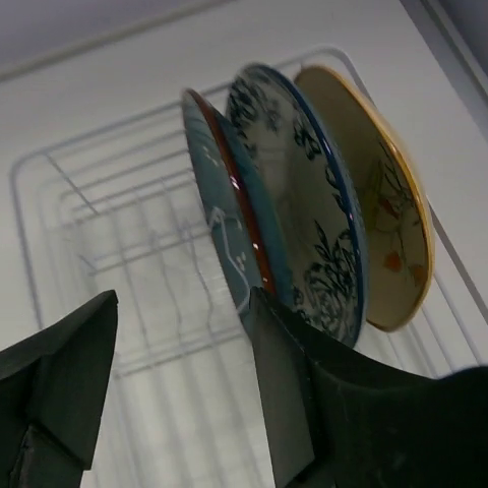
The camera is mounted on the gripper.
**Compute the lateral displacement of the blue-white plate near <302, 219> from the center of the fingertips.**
Right by 79mm

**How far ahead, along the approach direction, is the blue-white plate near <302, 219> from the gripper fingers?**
113mm

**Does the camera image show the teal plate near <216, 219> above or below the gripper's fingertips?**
Above

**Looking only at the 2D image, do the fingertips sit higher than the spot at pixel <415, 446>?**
Yes

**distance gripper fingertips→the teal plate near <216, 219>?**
219mm

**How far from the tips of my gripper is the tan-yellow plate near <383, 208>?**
175mm

